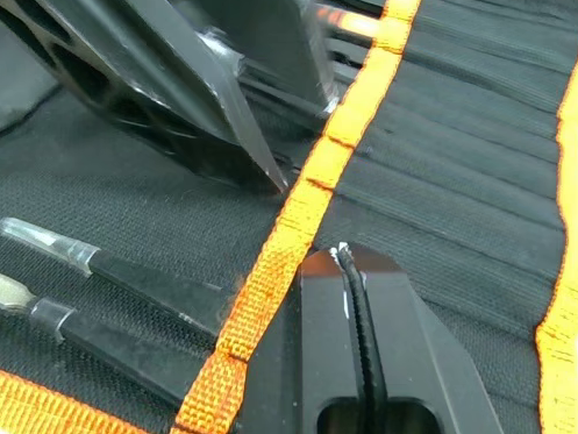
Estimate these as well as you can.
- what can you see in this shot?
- orange straps, dark fabric, black gripper parts, slim black-handled tools
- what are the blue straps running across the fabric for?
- the straps are actually orange, and they look like they hold tools in place.
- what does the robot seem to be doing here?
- handling tools in a strapped organizer
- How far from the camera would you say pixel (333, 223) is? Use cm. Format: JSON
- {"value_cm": 11.5}
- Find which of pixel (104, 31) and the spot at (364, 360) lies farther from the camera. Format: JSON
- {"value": "pixel (104, 31)"}
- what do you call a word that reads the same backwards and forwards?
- it's called a palindrome, like "level".
